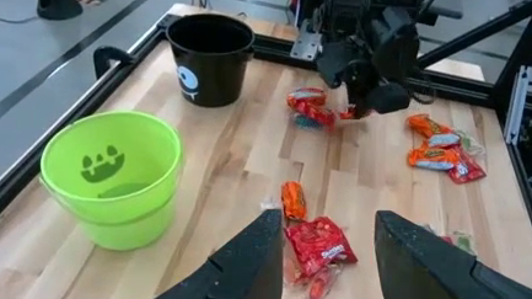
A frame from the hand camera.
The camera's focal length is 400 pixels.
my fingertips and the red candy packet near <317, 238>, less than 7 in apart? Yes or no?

No.

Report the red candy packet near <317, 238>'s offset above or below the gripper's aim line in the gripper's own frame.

Down: 8.6 in.

